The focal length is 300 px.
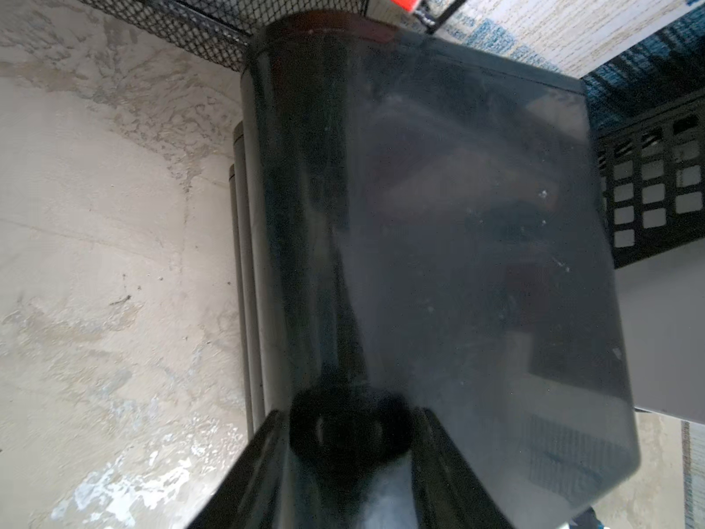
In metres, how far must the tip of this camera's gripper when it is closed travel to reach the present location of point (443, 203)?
0.081

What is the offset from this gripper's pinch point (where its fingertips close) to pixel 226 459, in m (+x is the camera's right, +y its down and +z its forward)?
(-0.097, 0.091, 0.134)

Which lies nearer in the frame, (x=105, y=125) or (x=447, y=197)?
(x=447, y=197)

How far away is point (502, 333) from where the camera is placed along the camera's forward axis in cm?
12.0

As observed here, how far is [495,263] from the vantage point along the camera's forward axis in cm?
12.4

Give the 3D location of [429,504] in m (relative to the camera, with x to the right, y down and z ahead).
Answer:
(0.019, 0.056, 0.075)

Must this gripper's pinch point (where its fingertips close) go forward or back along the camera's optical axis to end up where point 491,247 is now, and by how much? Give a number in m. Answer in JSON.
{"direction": "forward", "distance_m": 0.027}

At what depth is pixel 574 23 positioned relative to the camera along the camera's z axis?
0.260 metres

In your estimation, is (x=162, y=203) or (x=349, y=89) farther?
(x=162, y=203)

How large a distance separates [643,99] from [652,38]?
7.7 centimetres

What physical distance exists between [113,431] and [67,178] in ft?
0.535

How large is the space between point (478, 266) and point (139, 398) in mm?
236

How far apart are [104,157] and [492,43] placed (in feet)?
1.147

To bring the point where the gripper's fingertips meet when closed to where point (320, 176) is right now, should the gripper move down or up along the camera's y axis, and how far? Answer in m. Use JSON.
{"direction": "up", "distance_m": 0.075}

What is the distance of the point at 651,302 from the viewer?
24.4 centimetres

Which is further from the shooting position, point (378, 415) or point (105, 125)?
point (105, 125)

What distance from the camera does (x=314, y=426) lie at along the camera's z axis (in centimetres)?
8.5

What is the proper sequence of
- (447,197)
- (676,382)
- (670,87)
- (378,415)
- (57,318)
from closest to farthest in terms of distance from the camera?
1. (378,415)
2. (447,197)
3. (57,318)
4. (676,382)
5. (670,87)

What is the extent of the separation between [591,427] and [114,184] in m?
0.316

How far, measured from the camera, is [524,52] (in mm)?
290

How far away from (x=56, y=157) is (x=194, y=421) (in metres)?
0.195

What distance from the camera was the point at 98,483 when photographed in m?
0.199

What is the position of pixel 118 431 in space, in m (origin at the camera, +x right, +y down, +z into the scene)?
(-0.159, 0.107, 0.204)

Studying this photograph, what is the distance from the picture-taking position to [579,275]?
0.491ft

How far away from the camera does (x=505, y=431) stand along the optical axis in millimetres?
114

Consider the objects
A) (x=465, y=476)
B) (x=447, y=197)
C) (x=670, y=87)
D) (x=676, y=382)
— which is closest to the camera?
(x=465, y=476)

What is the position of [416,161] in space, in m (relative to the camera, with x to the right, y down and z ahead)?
(0.024, -0.037, 0.111)
